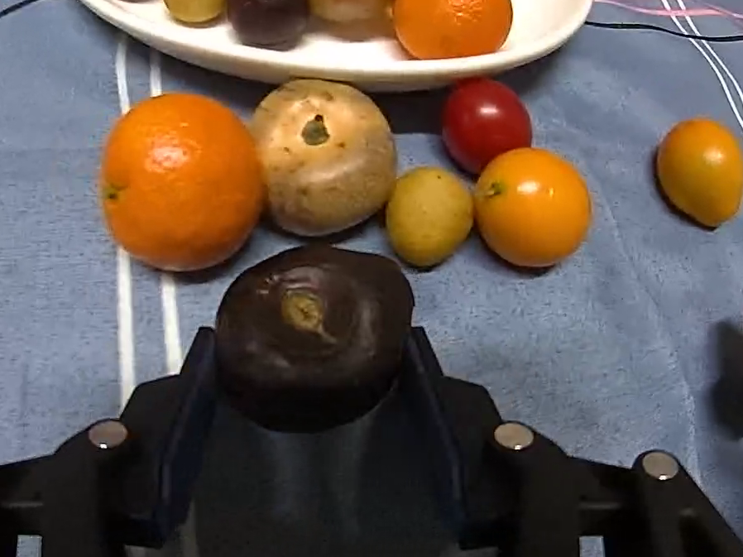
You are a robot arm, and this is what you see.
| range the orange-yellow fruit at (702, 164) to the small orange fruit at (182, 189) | 7.0 inches. |
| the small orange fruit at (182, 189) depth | 4.4 inches. |
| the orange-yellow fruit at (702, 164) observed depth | 5.7 inches. |
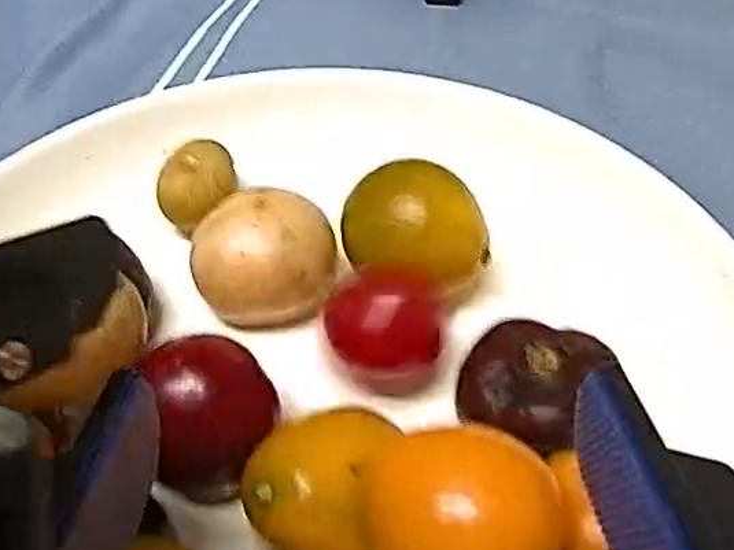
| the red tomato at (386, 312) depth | 8.0 inches. |
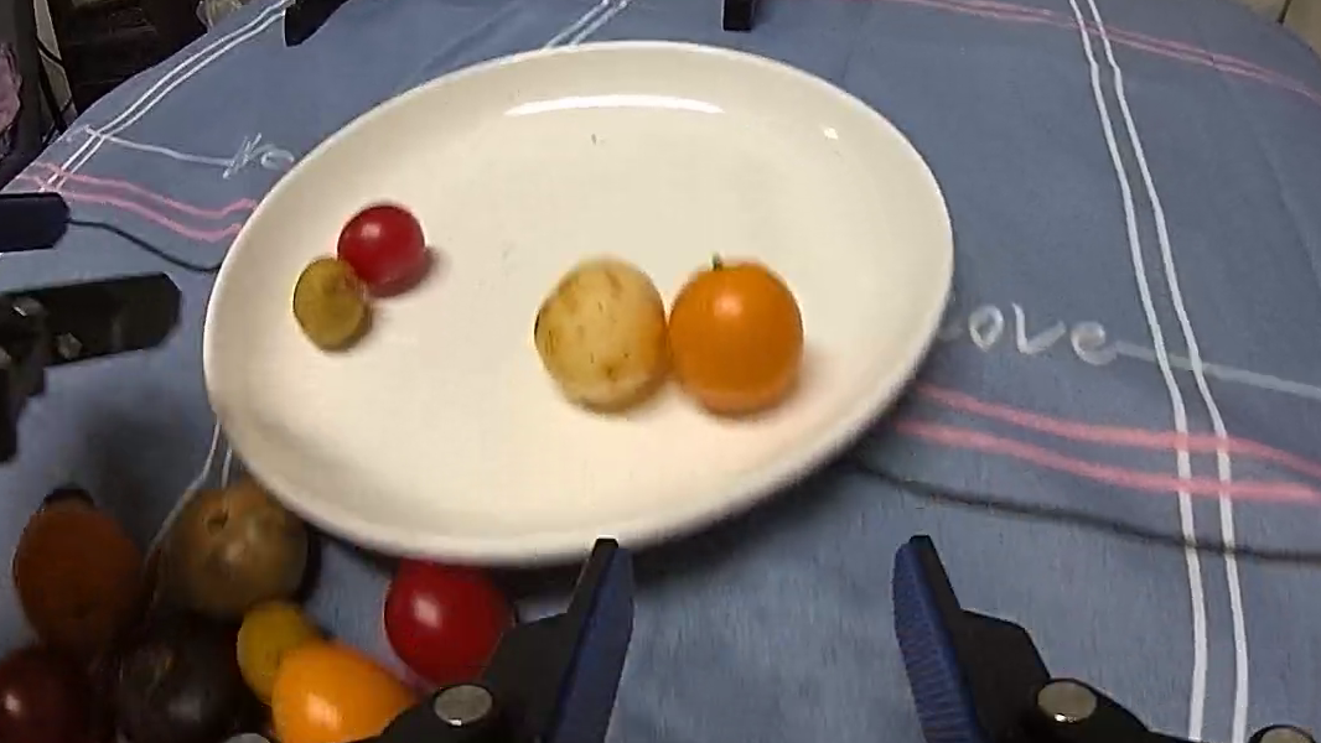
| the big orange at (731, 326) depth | 7.8 inches. |
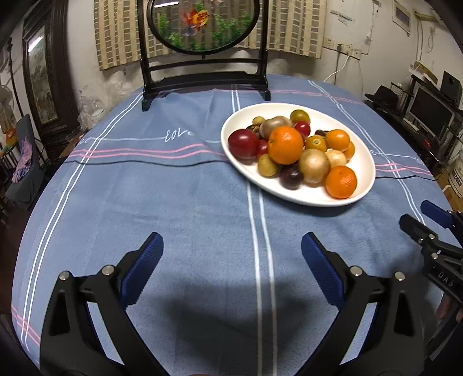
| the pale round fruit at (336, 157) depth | 8.4 inches. |
